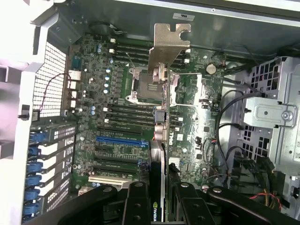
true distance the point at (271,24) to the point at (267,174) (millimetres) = 230
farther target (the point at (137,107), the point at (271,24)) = point at (137,107)
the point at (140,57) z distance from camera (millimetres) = 369
